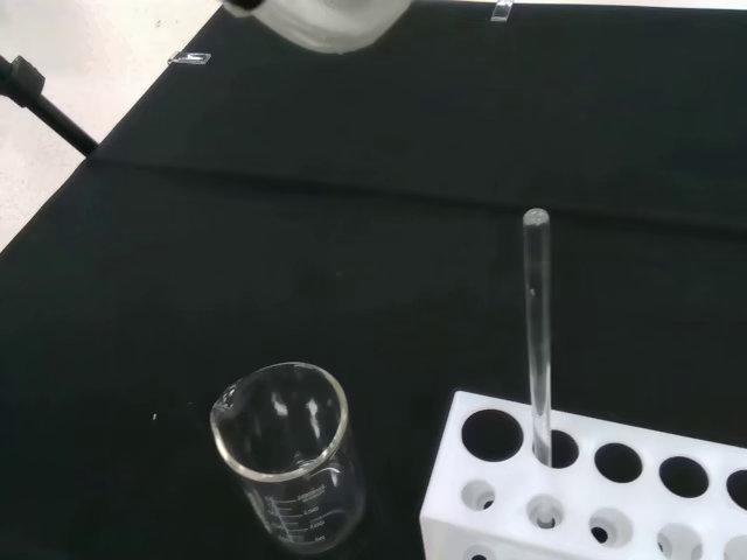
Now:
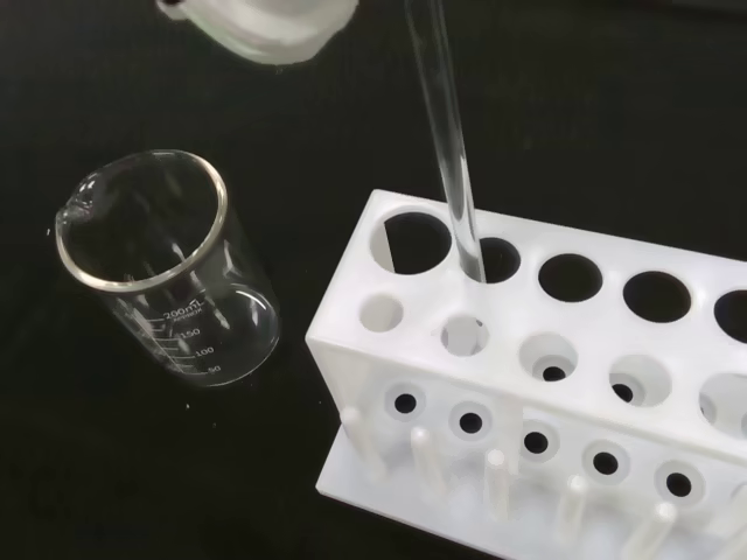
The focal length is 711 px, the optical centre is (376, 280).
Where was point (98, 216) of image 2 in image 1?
[235, 416]
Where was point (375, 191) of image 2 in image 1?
[457, 392]
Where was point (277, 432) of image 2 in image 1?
out of view
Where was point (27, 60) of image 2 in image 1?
[120, 265]
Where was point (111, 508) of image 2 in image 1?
out of view
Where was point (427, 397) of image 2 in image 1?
[498, 557]
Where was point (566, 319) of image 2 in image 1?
[621, 496]
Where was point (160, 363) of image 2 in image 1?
[270, 533]
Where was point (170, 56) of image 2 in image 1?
[245, 262]
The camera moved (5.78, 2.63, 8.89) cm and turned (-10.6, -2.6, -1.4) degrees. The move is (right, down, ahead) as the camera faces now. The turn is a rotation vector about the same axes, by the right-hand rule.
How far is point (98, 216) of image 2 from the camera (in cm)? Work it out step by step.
Same point in image 1: (235, 416)
Lens distortion: small
Without the rotation = (235, 416) rotated by (10.6, 2.6, 1.4) degrees = (269, 279)
Parallax in x = 269 - 98 = 171 px
Pixels from centre = 269 - 376 = -107 px
Depth = (focal length * move right - pixels from centre * move ahead) / parallax = (711 * 5.78 - (-107) * 8.89) / 171 = (4109.58 - (-951.23)) / 171 = 5060.81 / 171 = 29.6 cm
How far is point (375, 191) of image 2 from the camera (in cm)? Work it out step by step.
Same point in image 1: (457, 392)
Lens distortion: small
Without the rotation = (457, 392) rotated by (10.6, 2.6, 1.4) degrees = (488, 262)
Parallax in x = 488 - 375 = 113 px
Pixels from centre = 488 - 376 = 112 px
Depth = (focal length * move right - pixels from centre * move ahead) / parallax = (711 * 5.78 - 112 * 8.89) / 113 = (4109.58 - 995.68) / 113 = 3113.9 / 113 = 27.6 cm
